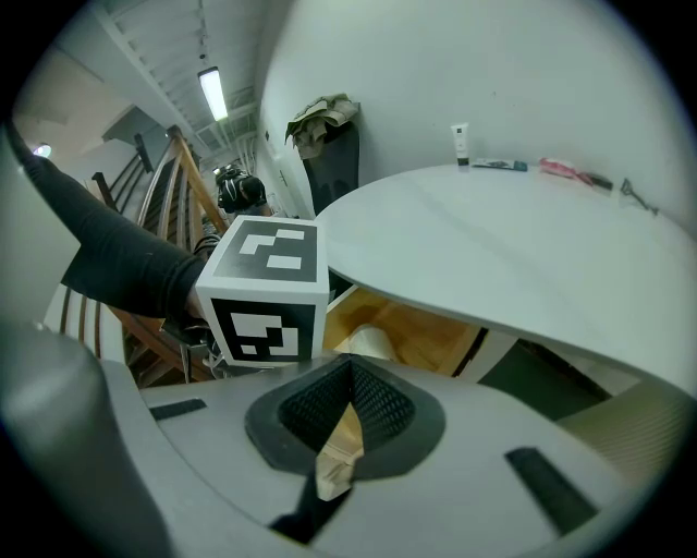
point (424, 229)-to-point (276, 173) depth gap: 259 cm
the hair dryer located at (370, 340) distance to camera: 25 cm
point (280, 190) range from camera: 310 cm
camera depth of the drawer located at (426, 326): 31 cm
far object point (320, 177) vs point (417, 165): point (320, 177)
